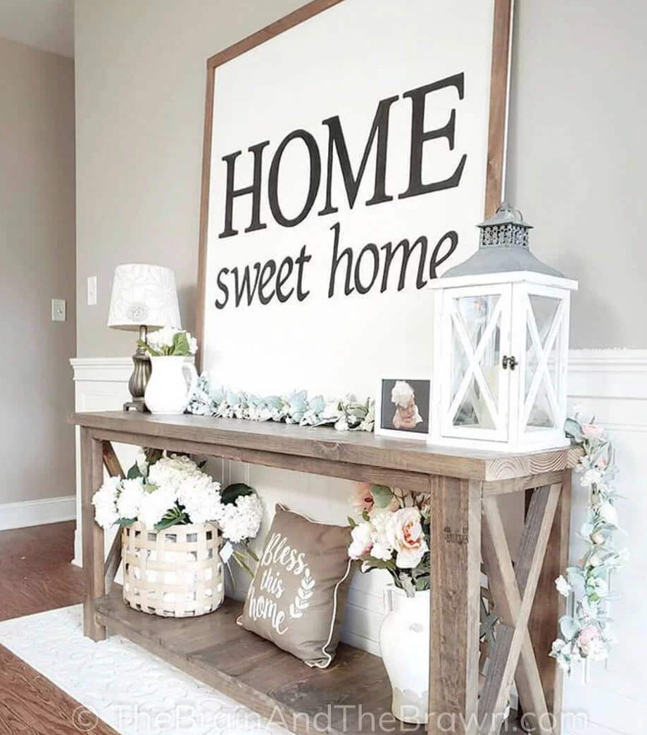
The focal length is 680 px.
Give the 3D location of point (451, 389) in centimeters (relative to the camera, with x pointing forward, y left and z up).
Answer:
(122, -23, -4)

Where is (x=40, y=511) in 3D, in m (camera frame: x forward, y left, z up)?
(3.83, 1.58, -0.81)

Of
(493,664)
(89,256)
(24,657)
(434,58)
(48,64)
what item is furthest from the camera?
(48,64)

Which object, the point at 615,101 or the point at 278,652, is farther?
the point at 278,652

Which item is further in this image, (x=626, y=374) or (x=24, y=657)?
(x=24, y=657)

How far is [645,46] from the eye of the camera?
4.07 feet

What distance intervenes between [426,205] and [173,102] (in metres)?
1.27

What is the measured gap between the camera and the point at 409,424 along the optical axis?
1.38m

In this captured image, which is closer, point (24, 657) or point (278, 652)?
point (278, 652)

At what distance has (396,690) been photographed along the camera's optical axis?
54.3 inches

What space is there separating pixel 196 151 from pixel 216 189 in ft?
0.81

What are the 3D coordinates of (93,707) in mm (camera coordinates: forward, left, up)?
(1699, 575, -848)

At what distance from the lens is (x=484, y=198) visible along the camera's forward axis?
1.45 m

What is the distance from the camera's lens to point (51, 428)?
3897mm

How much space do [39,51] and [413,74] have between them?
300 centimetres

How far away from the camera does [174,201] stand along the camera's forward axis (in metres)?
2.42

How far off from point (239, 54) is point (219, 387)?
1.02m

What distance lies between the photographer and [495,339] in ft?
3.86

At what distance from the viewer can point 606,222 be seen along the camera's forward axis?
1289 millimetres

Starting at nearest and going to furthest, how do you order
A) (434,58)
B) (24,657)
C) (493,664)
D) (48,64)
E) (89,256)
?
(493,664) → (434,58) → (24,657) → (89,256) → (48,64)

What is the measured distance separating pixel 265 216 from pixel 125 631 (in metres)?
1.25

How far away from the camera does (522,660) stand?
126 centimetres

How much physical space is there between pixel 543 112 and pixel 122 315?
1340mm
